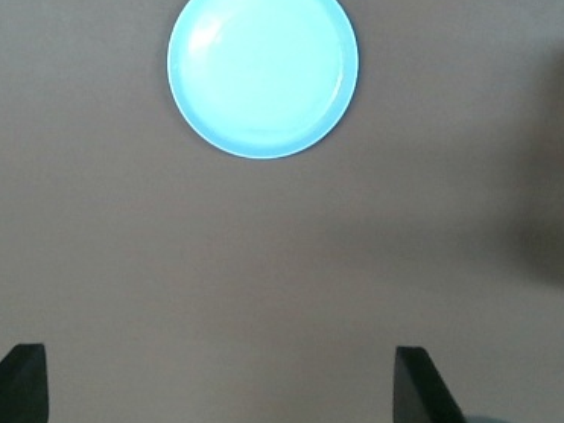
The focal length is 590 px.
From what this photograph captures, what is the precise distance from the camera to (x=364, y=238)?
2.045 feet

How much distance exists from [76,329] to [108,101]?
0.820ft

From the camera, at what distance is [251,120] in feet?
1.930

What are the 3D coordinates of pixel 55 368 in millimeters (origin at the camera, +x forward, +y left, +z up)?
(653, 249, -172)

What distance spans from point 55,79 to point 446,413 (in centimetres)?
55.5

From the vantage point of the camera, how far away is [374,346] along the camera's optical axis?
2.137 feet

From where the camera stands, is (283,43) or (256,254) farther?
(256,254)

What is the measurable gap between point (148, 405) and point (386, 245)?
0.315m

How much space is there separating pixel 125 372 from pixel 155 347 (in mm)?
45

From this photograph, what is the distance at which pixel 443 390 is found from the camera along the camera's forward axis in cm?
13.2

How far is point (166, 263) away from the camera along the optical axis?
62.7 centimetres

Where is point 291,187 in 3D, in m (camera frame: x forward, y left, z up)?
(0.610, -0.009, 0.025)

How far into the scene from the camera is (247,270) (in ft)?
2.064

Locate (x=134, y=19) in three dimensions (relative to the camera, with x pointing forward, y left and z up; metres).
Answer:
(0.567, 0.147, 0.192)

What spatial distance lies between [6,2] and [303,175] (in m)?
0.346

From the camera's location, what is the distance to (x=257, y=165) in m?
0.603

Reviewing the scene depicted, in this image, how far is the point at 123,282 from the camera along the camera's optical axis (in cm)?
63.0

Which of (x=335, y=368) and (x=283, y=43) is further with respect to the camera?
(x=335, y=368)

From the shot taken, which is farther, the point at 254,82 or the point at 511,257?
the point at 511,257

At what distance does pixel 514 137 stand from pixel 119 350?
473 mm

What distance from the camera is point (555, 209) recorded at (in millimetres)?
619
